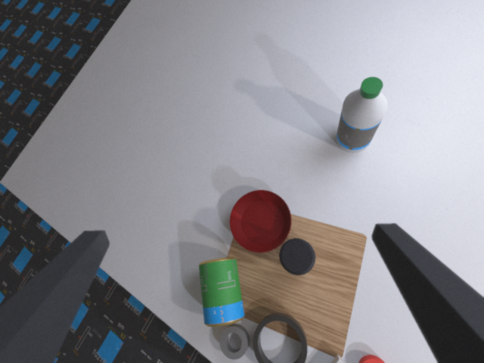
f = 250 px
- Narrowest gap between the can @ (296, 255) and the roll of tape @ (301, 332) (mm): 80
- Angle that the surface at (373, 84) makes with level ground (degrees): 0
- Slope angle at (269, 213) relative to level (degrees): 0
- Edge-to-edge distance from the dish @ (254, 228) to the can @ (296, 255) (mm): 13
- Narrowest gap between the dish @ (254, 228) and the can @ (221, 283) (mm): 25
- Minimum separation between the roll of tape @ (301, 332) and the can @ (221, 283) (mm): 29
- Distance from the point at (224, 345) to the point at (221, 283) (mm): 123
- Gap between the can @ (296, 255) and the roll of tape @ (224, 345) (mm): 145
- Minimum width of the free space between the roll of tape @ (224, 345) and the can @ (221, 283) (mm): 12
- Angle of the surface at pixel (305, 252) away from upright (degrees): 90
